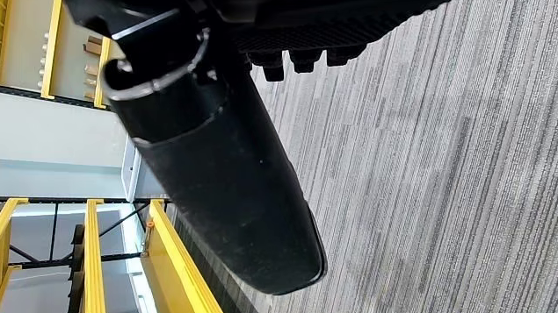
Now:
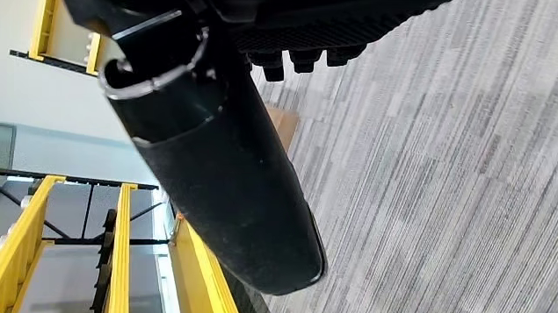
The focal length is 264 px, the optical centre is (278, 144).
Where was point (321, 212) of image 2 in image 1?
hidden
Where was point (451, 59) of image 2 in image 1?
hidden
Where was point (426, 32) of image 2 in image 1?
hidden
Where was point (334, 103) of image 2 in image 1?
[278, 97]
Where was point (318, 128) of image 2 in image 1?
hidden
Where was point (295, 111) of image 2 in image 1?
hidden
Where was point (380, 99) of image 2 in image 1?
[310, 87]
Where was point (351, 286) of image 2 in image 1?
hidden
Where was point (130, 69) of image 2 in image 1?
on the gripper
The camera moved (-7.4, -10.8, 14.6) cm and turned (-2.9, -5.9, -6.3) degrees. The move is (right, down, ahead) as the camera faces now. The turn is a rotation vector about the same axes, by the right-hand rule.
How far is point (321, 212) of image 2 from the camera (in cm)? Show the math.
Same point in image 1: hidden, so can't triangulate
Depth by eye ~ 99.7 cm
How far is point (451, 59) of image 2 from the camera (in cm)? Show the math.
Same point in image 1: hidden, so can't triangulate
Depth by eye ~ 69.3 cm
